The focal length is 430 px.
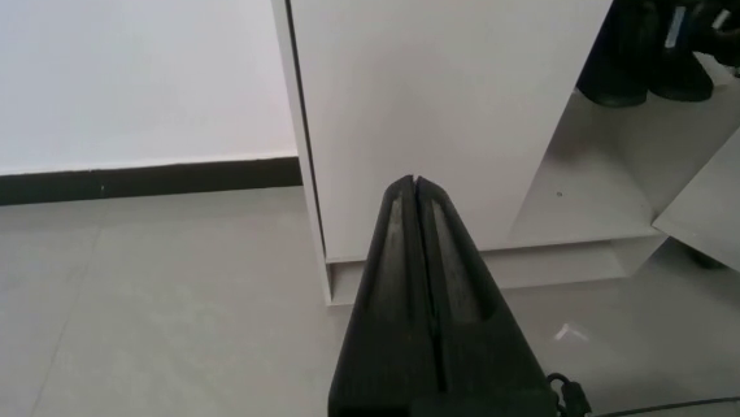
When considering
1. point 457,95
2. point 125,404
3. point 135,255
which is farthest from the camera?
point 135,255

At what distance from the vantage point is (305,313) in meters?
0.586

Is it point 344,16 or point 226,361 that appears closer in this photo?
point 344,16

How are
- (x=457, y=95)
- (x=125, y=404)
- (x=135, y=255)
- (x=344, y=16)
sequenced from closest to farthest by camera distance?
(x=344, y=16) → (x=457, y=95) → (x=125, y=404) → (x=135, y=255)

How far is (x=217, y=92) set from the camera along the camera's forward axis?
0.567 metres

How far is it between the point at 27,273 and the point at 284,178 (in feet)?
1.265

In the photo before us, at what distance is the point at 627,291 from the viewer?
2.053 feet

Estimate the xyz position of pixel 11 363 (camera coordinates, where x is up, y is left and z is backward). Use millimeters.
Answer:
(-197, 457, -544)

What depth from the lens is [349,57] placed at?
294mm

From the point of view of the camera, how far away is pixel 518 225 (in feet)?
1.708

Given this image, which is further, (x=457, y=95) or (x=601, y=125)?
(x=601, y=125)

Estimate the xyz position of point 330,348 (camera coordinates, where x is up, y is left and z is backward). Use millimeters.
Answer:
(-186, 53, -561)

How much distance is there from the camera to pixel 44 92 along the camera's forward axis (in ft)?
1.789

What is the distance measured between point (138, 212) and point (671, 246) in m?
0.851

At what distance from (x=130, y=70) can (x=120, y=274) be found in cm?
28.4

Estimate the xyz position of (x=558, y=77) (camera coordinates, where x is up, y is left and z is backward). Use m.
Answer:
(0.102, -0.147, -0.326)

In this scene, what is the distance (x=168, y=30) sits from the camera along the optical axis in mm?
502

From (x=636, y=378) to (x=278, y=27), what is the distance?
610 millimetres

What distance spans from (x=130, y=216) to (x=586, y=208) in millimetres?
660

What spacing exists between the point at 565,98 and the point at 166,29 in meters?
0.446

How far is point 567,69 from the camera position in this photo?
12.64 inches

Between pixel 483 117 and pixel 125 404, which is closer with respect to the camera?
pixel 483 117

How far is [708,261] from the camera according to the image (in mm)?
652
